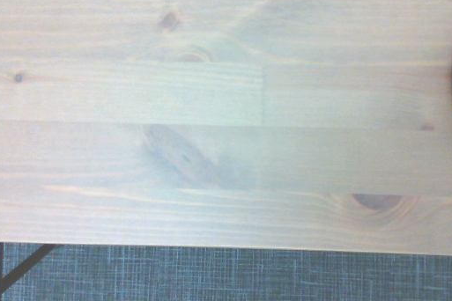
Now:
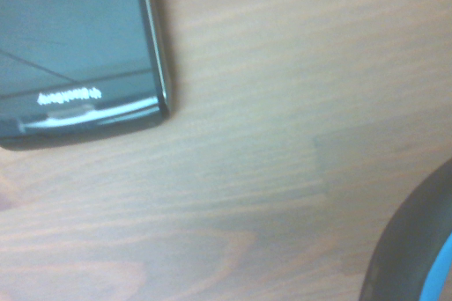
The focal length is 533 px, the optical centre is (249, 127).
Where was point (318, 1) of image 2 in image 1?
out of view
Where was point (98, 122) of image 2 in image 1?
out of view
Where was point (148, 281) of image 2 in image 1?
out of view
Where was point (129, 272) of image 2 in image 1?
out of view
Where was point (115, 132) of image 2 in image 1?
out of view
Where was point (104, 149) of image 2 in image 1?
out of view
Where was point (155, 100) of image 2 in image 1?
out of view
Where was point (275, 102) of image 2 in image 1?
out of view
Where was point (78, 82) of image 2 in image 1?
out of view
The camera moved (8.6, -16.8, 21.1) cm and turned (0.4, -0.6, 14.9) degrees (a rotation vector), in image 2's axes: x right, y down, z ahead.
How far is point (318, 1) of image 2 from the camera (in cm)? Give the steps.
In image 1: out of view, so can't triangulate
Depth by eye ≈ 17.0 cm
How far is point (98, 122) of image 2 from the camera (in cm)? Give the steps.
In image 1: out of view, so can't triangulate
Depth by eye ≈ 16.0 cm
